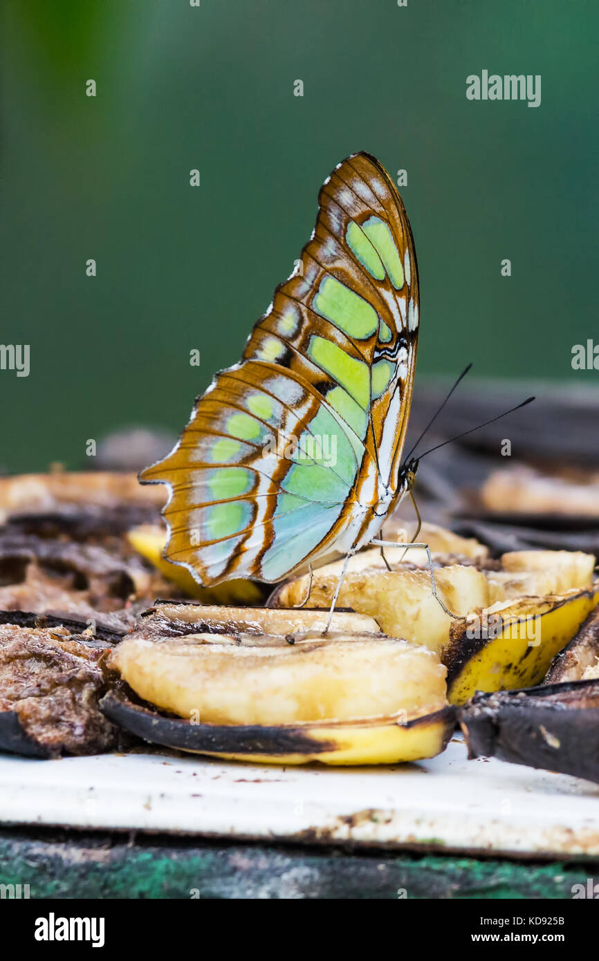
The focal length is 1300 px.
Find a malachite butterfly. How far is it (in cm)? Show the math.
Location: (306, 403)
Edge pixels: (233, 576), (394, 187)
Apparent size = √((394 - 233)² + (576 - 187)²) = 421 px
Real size ≈ 6.3 cm
Distance from the camera = focal length · real size / apparent size = 1300 · 6.3 / 421 = 19.5 cm
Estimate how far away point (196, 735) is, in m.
0.145
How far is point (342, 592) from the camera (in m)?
0.175
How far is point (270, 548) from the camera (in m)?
0.195
